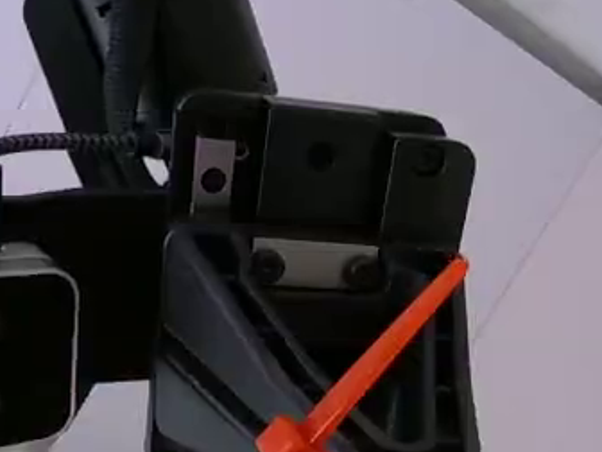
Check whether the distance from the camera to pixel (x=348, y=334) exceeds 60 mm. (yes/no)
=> yes
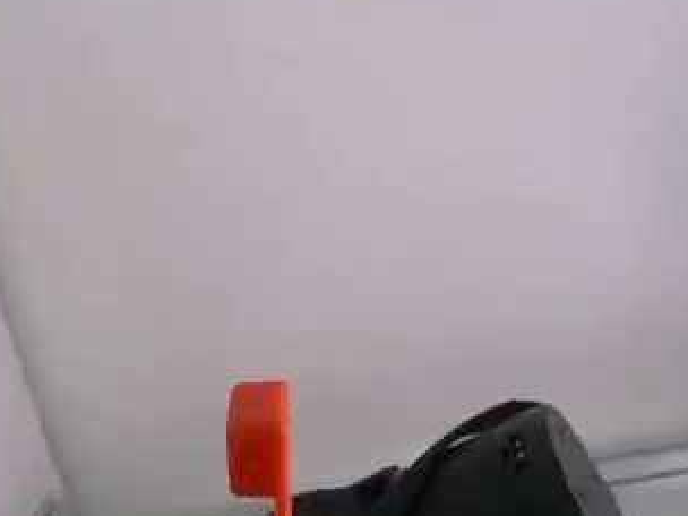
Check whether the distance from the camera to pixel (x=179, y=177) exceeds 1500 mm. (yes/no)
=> no
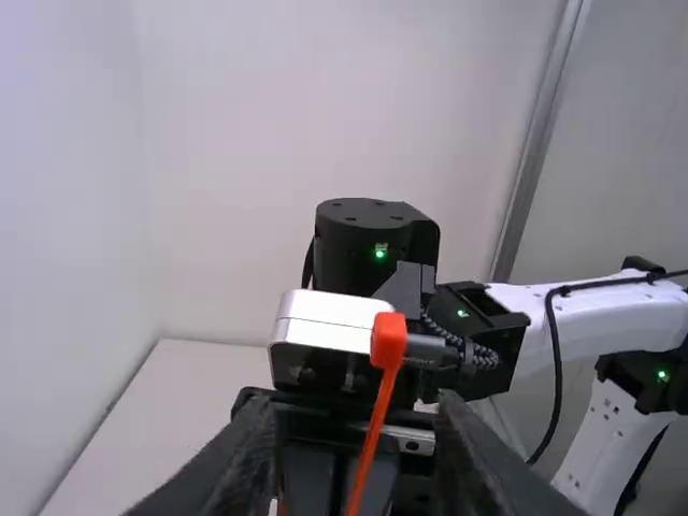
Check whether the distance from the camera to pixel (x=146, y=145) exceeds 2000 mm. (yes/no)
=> no
